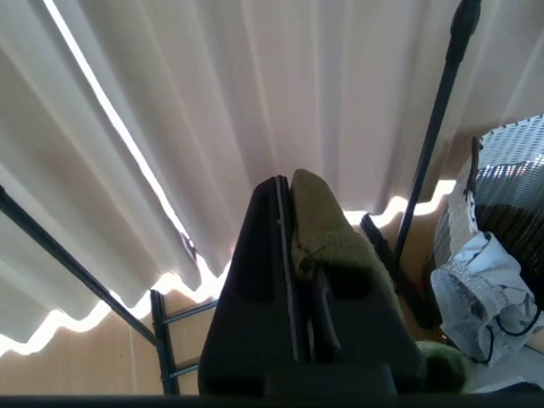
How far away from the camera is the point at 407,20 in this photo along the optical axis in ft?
2.440

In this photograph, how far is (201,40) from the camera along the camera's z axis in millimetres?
621

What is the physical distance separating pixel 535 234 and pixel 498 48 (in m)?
0.536

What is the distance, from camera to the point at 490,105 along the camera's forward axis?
102.1cm

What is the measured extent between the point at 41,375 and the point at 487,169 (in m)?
1.427

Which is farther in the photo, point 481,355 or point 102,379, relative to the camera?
point 102,379

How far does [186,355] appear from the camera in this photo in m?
1.105

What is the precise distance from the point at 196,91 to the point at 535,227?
3.274 ft

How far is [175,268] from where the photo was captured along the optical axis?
3.661 ft

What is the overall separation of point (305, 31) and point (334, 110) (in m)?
0.237

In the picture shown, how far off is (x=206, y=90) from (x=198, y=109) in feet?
0.197

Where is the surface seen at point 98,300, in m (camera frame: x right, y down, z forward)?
(-0.564, 0.313, 1.189)

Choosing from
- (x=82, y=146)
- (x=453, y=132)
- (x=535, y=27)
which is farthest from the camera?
(x=453, y=132)

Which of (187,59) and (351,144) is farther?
(351,144)

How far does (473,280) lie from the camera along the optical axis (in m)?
0.648

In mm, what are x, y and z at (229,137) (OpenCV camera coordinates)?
(-92, -144, 802)

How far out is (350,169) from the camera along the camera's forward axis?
1.089 metres

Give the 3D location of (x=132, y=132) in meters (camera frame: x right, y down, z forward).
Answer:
(-0.268, -0.139, 0.705)

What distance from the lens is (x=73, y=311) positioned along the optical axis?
1.145 m

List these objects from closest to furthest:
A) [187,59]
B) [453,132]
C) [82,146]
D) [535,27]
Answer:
[187,59]
[82,146]
[535,27]
[453,132]

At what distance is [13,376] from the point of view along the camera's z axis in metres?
1.125

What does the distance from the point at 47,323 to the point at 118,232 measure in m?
0.503
